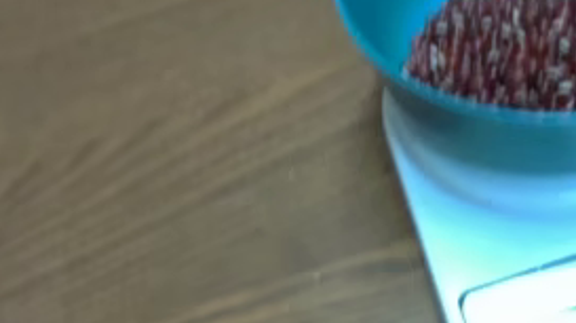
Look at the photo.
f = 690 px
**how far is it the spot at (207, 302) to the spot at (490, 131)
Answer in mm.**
approximately 161 mm

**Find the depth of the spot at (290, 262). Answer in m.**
approximately 0.316 m

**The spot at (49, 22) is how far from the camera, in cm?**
approximately 47.4 cm

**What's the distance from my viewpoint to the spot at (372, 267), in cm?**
approximately 30.2 cm

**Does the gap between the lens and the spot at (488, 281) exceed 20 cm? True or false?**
true

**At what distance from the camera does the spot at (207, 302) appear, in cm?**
approximately 31.7 cm

